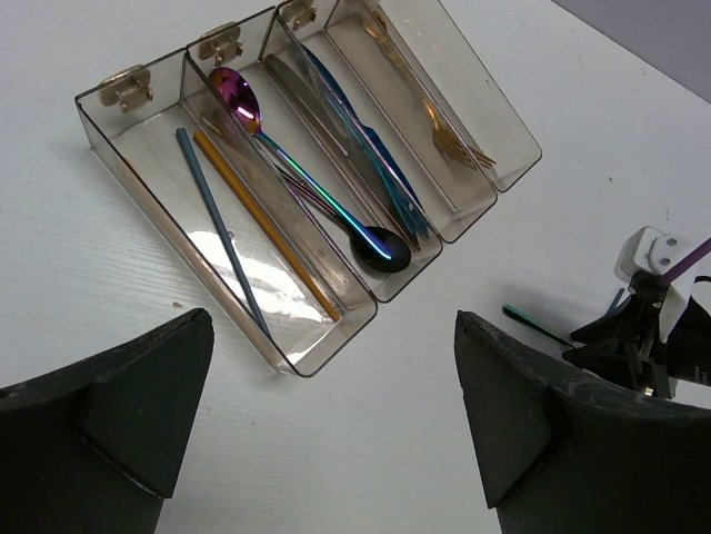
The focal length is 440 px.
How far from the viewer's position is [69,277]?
0.297 meters

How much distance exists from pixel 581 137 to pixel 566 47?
0.410ft

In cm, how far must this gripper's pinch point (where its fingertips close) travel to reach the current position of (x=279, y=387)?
21.0

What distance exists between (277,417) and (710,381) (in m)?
0.345

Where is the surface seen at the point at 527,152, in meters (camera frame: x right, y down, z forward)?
(0.177, -0.116, 0.426)

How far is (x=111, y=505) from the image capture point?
0.287 ft

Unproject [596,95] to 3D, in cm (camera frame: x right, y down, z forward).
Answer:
(32.6, -23.1, 56.6)

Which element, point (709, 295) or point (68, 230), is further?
point (709, 295)

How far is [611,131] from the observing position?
56.5 cm

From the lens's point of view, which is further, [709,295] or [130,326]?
[709,295]

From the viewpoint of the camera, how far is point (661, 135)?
61.0 cm

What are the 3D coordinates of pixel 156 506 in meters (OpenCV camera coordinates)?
(-0.047, 0.058, 0.107)

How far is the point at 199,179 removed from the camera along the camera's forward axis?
33.8 centimetres

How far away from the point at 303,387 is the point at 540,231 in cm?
31.3

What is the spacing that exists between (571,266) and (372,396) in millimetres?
285

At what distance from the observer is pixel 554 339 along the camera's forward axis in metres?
0.460

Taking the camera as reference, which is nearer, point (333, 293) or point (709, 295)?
point (333, 293)

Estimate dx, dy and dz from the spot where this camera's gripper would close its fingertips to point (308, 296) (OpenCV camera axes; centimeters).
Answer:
(-2.7, 0.4, 21.3)

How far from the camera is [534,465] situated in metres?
0.084

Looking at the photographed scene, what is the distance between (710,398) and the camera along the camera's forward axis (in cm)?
54.6

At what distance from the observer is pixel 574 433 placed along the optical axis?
2.73 inches

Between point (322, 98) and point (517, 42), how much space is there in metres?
0.295

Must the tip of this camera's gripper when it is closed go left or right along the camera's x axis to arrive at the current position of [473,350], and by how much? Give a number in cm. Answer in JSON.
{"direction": "right", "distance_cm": 4.2}

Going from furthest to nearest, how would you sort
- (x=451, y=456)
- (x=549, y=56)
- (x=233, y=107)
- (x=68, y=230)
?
(x=549, y=56)
(x=451, y=456)
(x=233, y=107)
(x=68, y=230)

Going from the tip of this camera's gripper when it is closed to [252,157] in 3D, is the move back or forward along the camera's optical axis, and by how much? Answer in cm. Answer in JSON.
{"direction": "forward", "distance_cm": 16.4}

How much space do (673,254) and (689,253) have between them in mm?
10

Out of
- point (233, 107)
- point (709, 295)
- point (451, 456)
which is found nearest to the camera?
point (233, 107)
